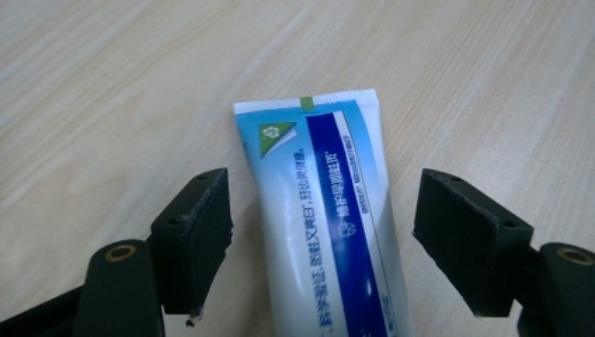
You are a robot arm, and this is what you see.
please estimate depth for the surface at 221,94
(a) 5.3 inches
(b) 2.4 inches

a

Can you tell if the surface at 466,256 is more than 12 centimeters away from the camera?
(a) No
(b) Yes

a

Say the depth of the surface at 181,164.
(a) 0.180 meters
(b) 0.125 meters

b

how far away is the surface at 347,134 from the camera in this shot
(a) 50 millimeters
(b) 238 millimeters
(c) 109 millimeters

c

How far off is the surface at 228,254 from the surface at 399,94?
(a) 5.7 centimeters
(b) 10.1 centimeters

b

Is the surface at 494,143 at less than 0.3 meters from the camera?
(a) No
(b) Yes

b

